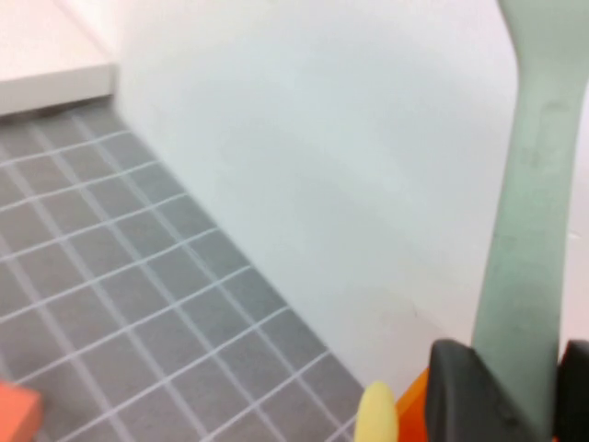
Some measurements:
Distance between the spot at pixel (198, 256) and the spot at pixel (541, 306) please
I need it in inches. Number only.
14.2

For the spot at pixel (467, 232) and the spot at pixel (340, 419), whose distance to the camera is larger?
spot at pixel (340, 419)

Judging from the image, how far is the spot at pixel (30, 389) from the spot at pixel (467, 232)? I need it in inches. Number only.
11.0

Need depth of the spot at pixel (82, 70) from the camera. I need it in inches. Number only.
21.4

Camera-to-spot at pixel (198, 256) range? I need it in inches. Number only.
18.1

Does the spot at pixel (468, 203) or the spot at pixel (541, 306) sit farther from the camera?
spot at pixel (468, 203)

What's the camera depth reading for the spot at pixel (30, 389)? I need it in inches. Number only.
13.9

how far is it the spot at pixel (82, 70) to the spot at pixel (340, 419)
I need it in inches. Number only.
15.8

